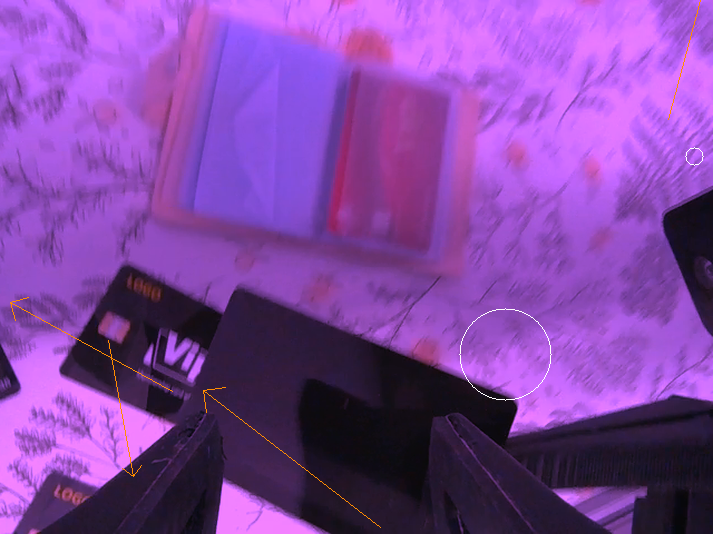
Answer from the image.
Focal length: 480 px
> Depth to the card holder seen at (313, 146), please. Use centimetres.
About 23.4 cm.
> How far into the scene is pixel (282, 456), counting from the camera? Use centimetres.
About 12.1 cm.
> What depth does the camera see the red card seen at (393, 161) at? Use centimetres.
About 24.9 cm.
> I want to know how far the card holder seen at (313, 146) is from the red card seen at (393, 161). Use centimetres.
About 4.3 cm.
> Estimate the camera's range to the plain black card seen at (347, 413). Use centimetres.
About 12.6 cm.
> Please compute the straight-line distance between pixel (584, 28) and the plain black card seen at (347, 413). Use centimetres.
About 31.2 cm.
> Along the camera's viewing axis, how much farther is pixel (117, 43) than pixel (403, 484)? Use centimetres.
About 8.2 cm.
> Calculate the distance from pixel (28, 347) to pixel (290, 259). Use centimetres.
About 11.7 cm.
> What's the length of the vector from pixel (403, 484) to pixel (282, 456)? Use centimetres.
About 3.2 cm.
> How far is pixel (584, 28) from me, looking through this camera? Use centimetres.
About 32.1 cm.
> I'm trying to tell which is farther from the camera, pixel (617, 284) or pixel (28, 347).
Pixel (617, 284).
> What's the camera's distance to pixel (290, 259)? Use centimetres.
About 23.2 cm.
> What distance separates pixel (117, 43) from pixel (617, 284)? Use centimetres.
About 31.1 cm.
